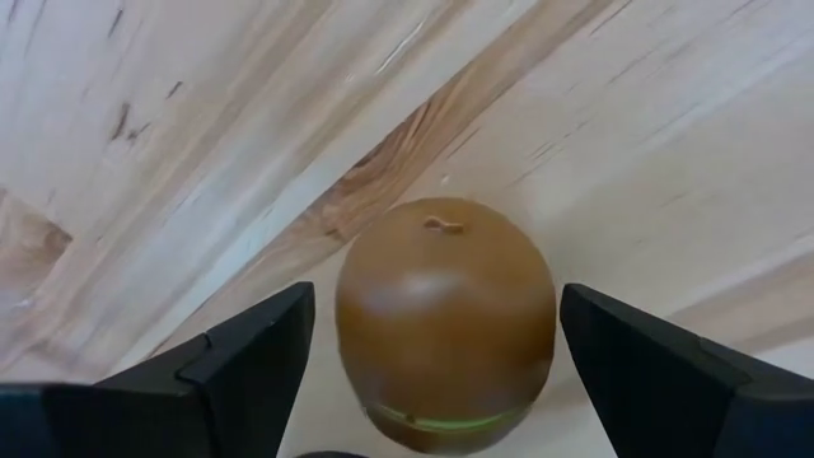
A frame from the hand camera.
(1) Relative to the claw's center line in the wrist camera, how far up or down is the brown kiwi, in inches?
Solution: 0.5 up
